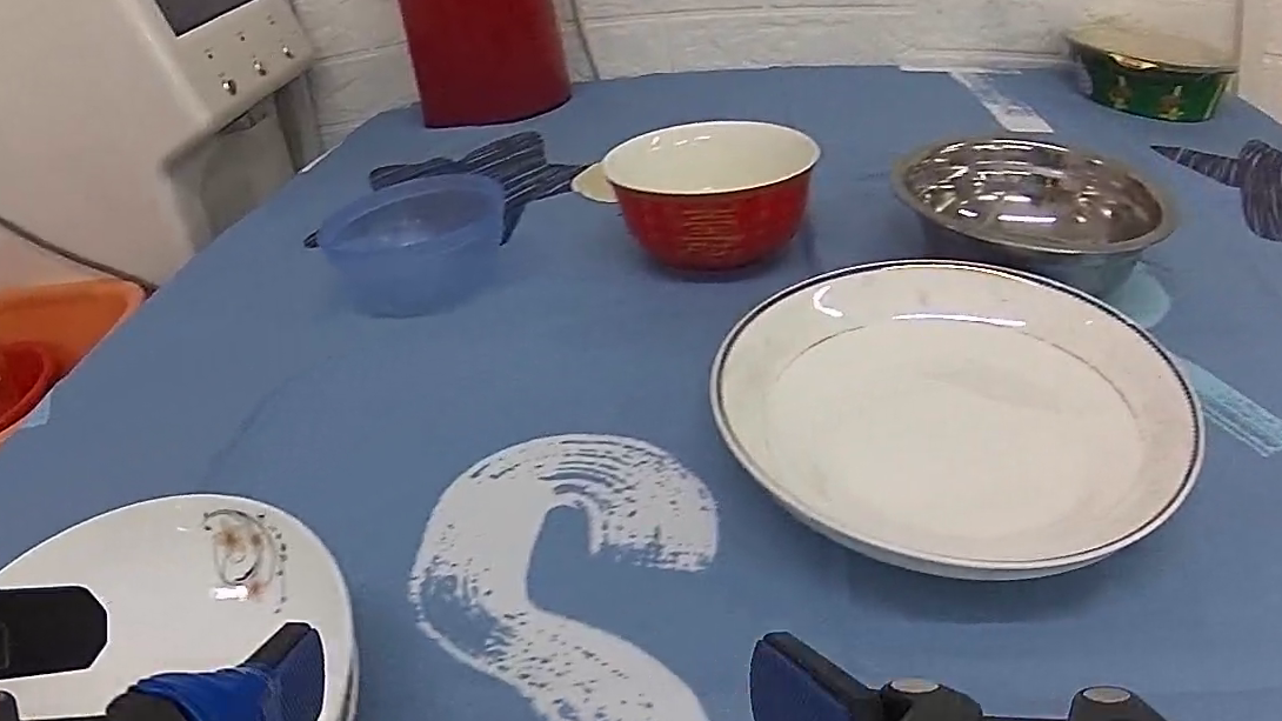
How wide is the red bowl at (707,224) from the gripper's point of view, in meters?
0.089 meters
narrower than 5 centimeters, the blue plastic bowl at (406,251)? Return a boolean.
false
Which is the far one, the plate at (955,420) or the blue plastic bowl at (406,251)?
the blue plastic bowl
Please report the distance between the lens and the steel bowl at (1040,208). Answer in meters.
0.385 meters
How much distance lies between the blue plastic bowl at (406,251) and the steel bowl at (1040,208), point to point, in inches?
12.5 inches
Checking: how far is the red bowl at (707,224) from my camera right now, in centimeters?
39.0 centimeters
